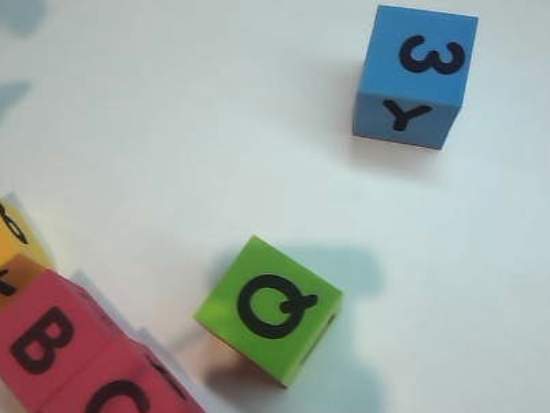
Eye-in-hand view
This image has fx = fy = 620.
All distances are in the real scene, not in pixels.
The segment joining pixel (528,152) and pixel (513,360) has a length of 0.113 m.
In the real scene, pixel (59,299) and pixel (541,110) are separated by 0.278 m, point to point.
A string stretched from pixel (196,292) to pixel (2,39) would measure 0.219 m.
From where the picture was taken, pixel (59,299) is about 0.294 m away.
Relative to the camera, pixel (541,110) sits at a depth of 0.363 m.
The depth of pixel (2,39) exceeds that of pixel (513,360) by 0.088 m.
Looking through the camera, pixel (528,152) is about 0.356 m away.
